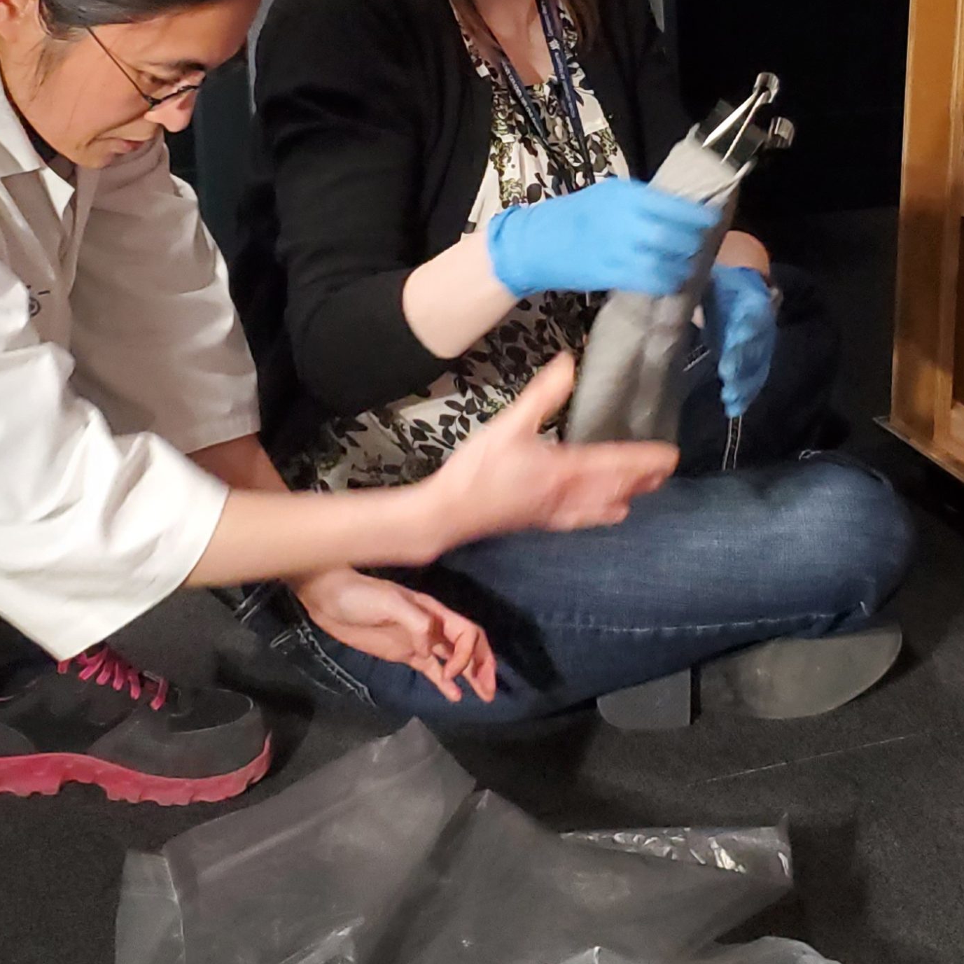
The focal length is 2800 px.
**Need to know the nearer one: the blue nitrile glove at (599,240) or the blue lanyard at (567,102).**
blue nitrile glove

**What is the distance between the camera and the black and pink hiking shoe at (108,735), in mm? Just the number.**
2412

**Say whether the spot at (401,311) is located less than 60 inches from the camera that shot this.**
no

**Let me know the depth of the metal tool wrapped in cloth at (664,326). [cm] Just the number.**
223.3

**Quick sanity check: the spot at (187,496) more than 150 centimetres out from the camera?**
yes

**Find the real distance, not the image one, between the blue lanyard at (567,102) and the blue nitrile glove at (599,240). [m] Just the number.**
0.378

